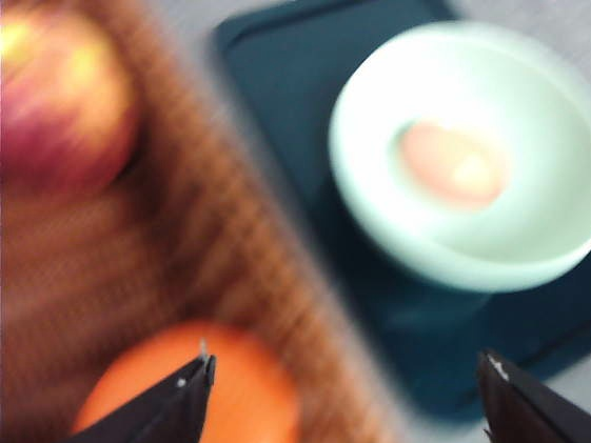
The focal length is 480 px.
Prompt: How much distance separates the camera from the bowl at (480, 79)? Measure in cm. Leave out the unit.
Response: 28.2

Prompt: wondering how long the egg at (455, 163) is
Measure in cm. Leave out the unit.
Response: 6.7

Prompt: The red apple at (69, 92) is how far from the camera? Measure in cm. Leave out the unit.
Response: 18.4

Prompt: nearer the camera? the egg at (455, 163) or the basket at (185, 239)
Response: basket

